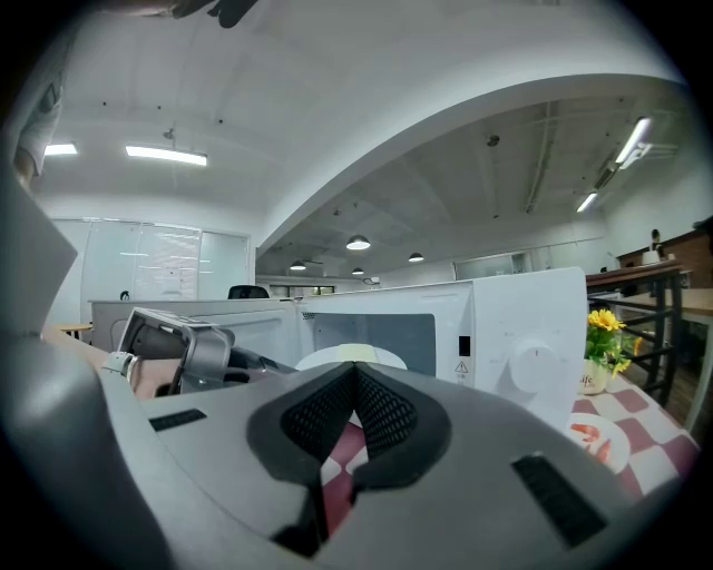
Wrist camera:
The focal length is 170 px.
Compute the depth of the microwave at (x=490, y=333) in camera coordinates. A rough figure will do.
11 centimeters

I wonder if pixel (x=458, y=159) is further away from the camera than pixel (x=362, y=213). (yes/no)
No

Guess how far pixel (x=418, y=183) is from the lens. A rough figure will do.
281 centimeters

